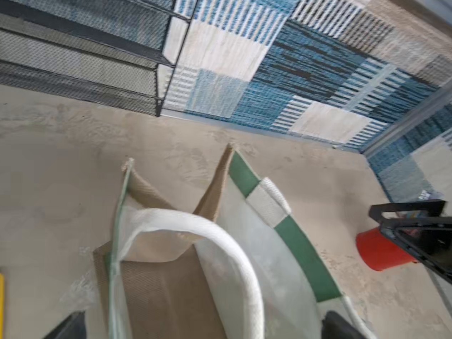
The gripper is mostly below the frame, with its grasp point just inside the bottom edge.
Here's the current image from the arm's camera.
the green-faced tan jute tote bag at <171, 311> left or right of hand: left
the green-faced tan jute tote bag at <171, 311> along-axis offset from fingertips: 181 mm
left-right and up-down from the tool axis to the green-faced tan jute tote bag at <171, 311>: left: 52 mm, down: 234 mm
